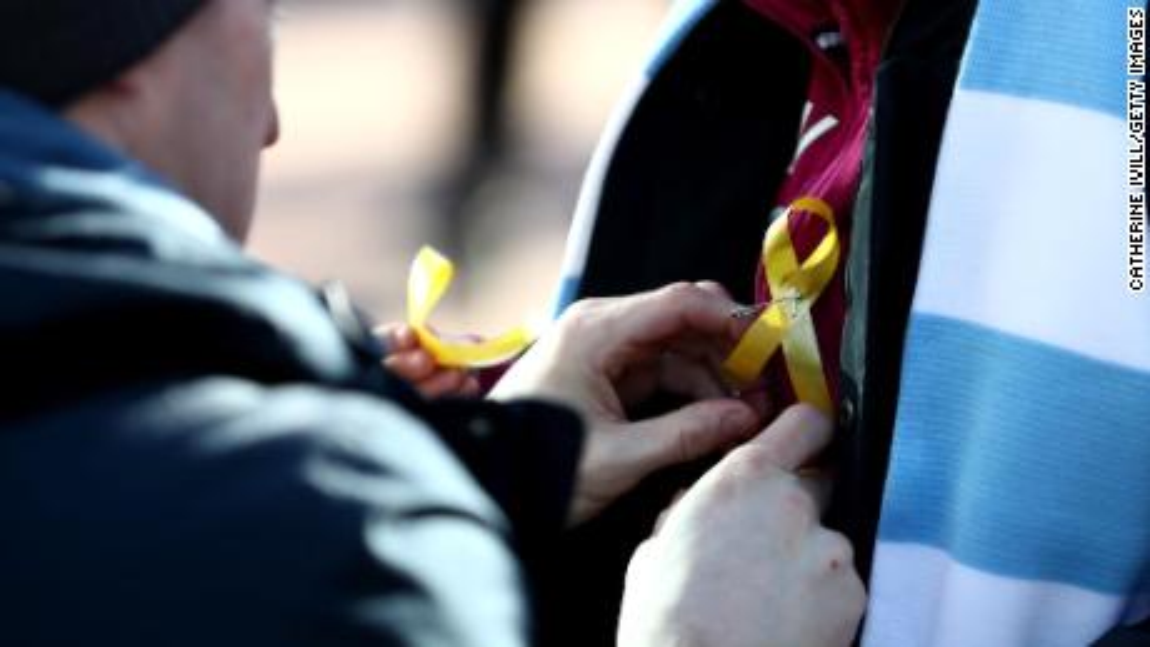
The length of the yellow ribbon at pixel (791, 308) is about 0.09 m.
